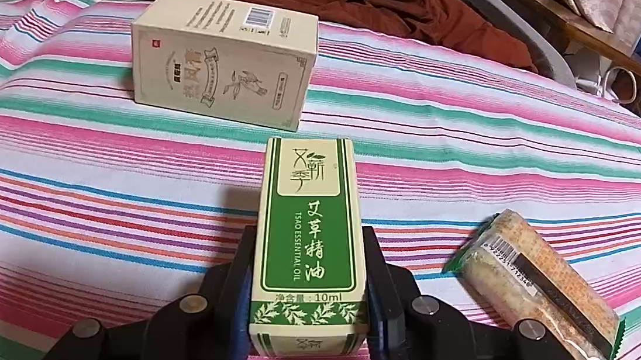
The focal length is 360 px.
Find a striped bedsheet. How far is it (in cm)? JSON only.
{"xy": [14, 200], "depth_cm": 12.4}
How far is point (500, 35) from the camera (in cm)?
49.2
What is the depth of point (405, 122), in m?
0.230
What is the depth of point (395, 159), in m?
0.201
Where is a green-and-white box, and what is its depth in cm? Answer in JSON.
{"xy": [307, 298], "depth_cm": 8.7}
